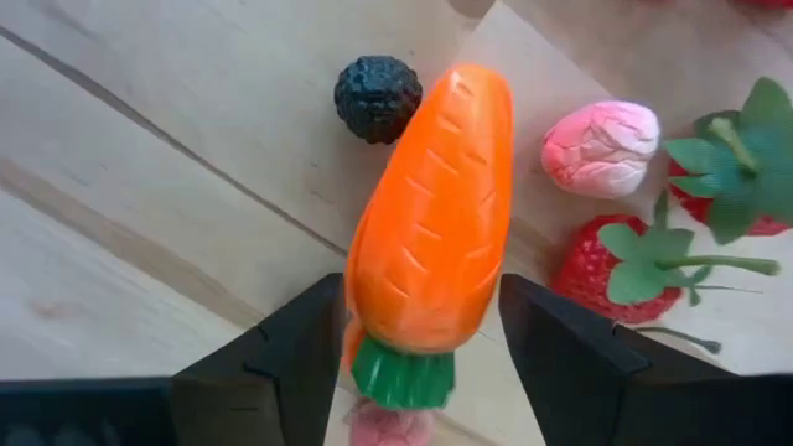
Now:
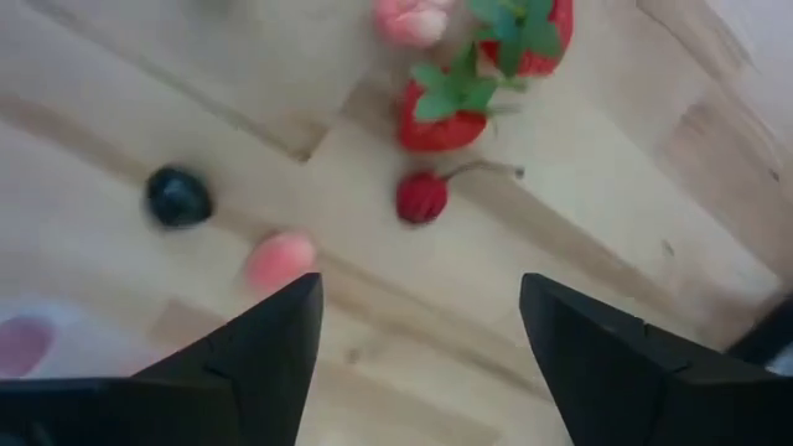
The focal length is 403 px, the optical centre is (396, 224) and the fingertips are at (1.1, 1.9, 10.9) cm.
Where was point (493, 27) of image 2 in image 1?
[703, 177]
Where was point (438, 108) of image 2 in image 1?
[636, 288]
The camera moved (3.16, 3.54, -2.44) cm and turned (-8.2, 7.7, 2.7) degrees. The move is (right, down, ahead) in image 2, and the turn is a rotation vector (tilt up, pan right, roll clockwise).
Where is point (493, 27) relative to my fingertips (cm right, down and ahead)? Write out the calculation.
Match in image 1: (703, 177)
Lens distortion: small
Without the rotation = (703, 177) rotated by (8.2, -7.7, -2.7) degrees = (628, 111)
Disparity in x = 628 - 493 = 135 px
Pixels from centre = 628 - 396 = 232 px
Depth = (focal length * move right - pixels from centre * move ahead) / disparity = (403 * 3.16 - 232 * (-2.44)) / 135 = (1273.48 - (-566.08)) / 135 = 1839.56 / 135 = 13.6 cm
Right of the camera = (x - centre x) * depth / focal length = (493 - 396) * 13.6 / 403 = 3.3 cm
Down from the camera = (y - centre y) * depth / focal length = (27 - 224) * 13.6 / 403 = -6.6 cm
From the fingertips = (right, down, depth) - fingertips = (3.3, -6.6, 13.6) - (1.1, 1.9, 10.9) = (2.2, -8.5, 2.7) cm
Would closing now pinch that exact spot? no
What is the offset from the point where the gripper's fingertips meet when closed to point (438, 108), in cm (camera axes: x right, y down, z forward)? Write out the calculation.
Match in image 1: (636, 288)
Lens distortion: small
Without the rotation = (636, 288) rotated by (8.2, -7.7, -2.7) degrees = (567, 218)
Disparity in x = 567 - 438 = 129 px
Pixels from centre = 567 - 396 = 171 px
Depth = (focal length * move right - pixels from centre * move ahead) / disparity = (403 * 3.16 - 171 * (-2.44)) / 129 = (1273.48 - (-417.24)) / 129 = 1690.72 / 129 = 13.1 cm
Right of the camera = (x - centre x) * depth / focal length = (438 - 396) * 13.1 / 403 = 1.4 cm
Down from the camera = (y - centre y) * depth / focal length = (108 - 224) * 13.1 / 403 = -3.8 cm
From the fingertips = (right, down, depth) - fingertips = (1.4, -3.8, 13.1) - (1.1, 1.9, 10.9) = (0.3, -5.7, 2.2) cm
Would closing now pinch that exact spot? no
